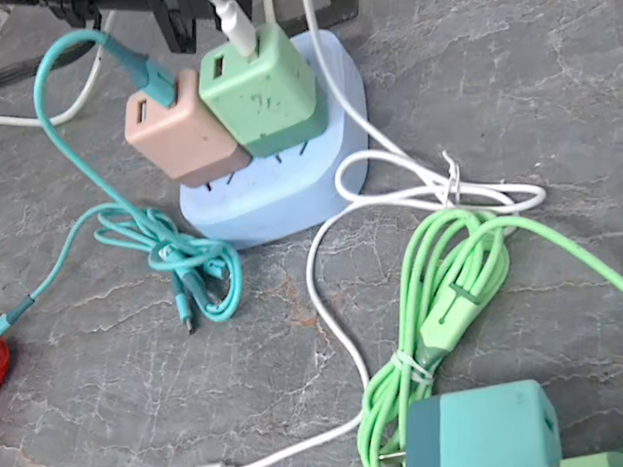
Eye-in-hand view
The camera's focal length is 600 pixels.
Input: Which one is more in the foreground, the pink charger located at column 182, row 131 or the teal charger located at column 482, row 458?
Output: The teal charger
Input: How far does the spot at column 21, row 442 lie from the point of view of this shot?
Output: 342 mm
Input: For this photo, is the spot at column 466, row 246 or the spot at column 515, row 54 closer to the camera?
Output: The spot at column 466, row 246
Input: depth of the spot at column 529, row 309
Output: 228 mm
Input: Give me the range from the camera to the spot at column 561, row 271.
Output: 229 mm
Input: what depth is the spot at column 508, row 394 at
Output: 183 mm
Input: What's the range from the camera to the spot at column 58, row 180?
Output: 455 mm
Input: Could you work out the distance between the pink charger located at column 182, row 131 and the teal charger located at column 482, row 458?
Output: 184 mm
